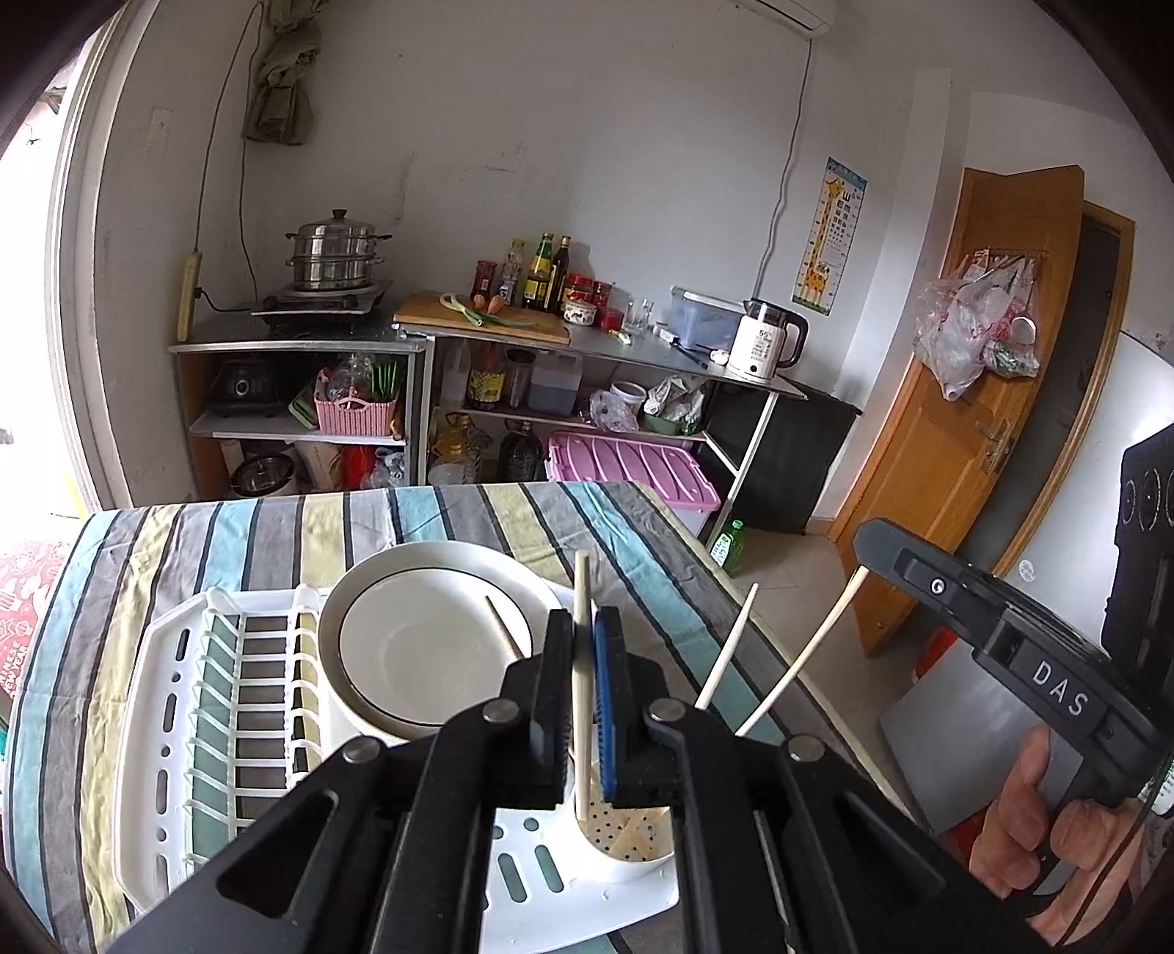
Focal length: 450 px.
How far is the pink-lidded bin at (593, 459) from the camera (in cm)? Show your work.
Real size ≈ 59.9 cm
Edges: (550, 438), (720, 503)
Apparent size = √((720 − 550)² + (503 − 438)²) = 182 px
Distance = focal length × real size ÷ apparent size = 450 × 59.9 ÷ 182 = 148.1 cm
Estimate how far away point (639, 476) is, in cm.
141.9
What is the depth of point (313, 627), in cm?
28.9
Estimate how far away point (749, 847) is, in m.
0.046
